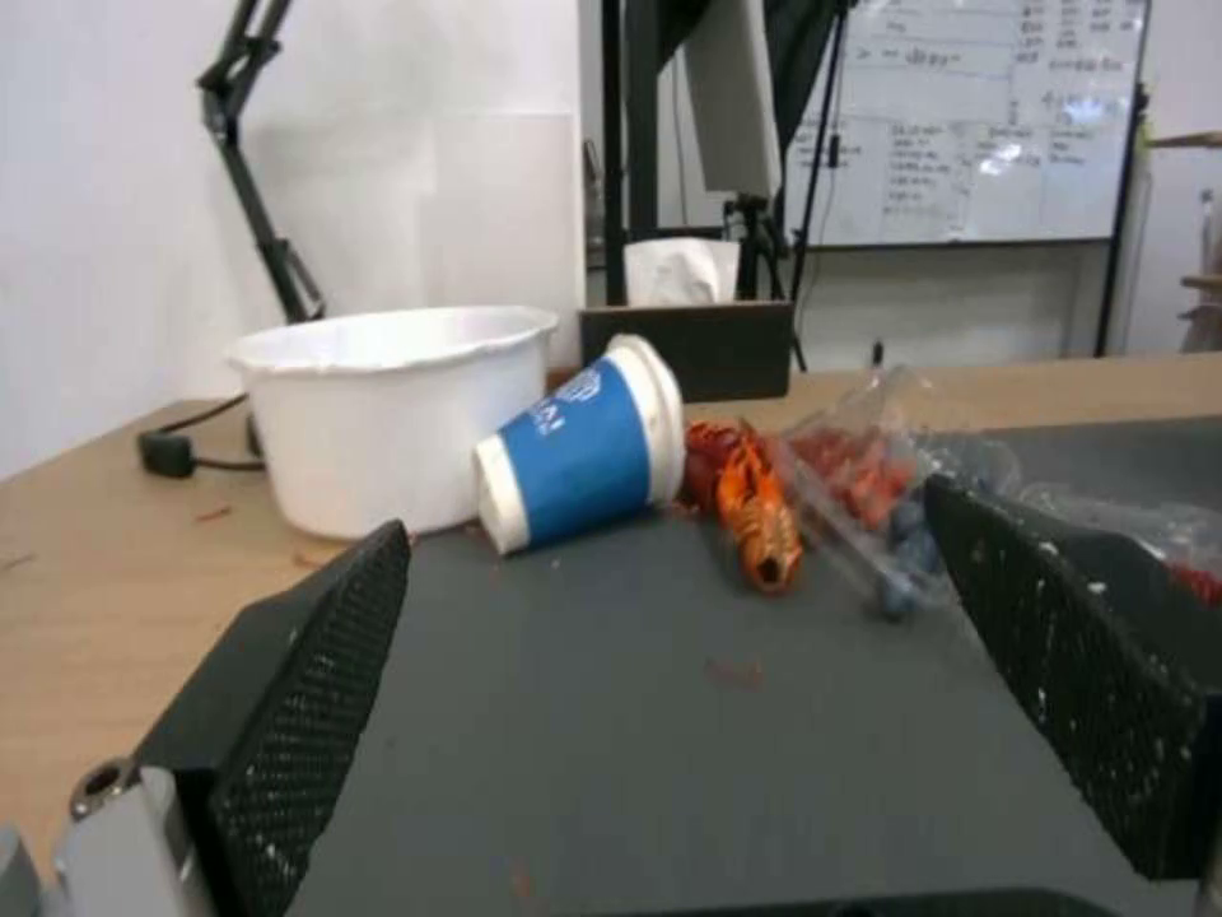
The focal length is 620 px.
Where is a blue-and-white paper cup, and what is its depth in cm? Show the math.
Location: (592, 456)
Edge pixels: (476, 475), (681, 406)
Apparent size = √((681 - 476)² + (475 - 406)²) = 216 px
Actual size ≈ 12.9 cm
Depth = focal length × actual size / apparent size = 620 × 12.9 / 216 = 37.0 cm
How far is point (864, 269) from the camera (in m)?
2.80
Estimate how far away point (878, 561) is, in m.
0.29
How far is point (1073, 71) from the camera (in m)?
2.49
